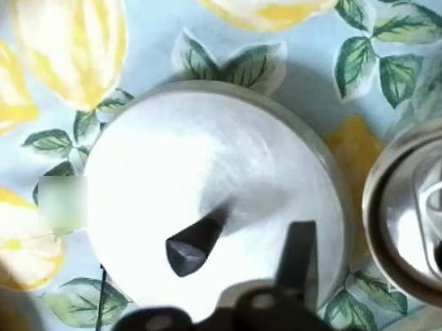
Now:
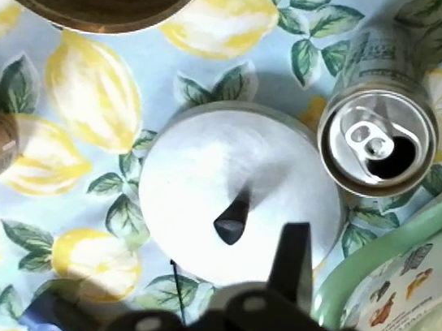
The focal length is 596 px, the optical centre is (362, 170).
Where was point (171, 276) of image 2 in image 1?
[97, 281]
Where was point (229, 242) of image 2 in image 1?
[180, 272]
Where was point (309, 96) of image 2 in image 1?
[346, 113]
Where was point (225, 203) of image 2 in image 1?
[191, 217]
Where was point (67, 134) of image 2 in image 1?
[18, 63]
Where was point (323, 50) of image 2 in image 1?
[383, 59]
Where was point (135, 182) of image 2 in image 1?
[86, 151]
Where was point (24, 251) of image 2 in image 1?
out of view
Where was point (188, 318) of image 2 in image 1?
out of view
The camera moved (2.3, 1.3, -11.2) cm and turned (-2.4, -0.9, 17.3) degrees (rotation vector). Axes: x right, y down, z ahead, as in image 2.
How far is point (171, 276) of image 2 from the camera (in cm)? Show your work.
Match in image 1: (97, 281)
Lens distortion: small
With the camera's turn undone = (97, 281) rotated by (2.4, 0.9, -17.3) degrees = (151, 326)
Shift in y = 326 - 276 = 50 px
Pixels from centre = 326 - 170 = 156 px
Depth = (focal length × move down - pixels from centre × move ahead) / shift = (596 × 1.3 - 156 × (-11.2)) / 50 = (774.8 - (-1747.2)) / 50 = 2522 / 50 = 50.4 cm
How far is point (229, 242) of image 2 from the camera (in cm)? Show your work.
Match in image 1: (180, 272)
Lens distortion: small
With the camera's turn undone = (180, 272) rotated by (2.4, 0.9, -17.3) degrees = (226, 294)
Shift in y = 294 - 242 = 52 px
Pixels from centre = 294 - 170 = 124 px
Depth = (focal length × move down - pixels from centre × move ahead) / shift = (596 × 1.3 - 124 × (-11.2)) / 52 = (774.8 - (-1388.8)) / 52 = 2163.6 / 52 = 41.6 cm
